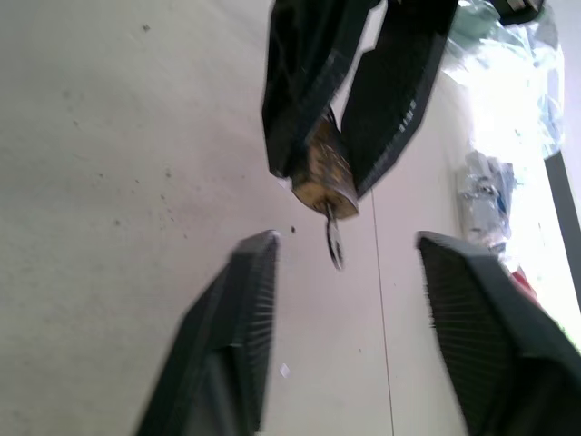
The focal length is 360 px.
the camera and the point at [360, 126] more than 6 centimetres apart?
Yes.
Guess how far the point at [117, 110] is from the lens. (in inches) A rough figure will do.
6 inches.
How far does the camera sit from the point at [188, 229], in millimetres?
156 millimetres.
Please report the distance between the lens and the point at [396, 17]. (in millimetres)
110 millimetres.
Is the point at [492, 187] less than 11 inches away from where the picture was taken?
No.
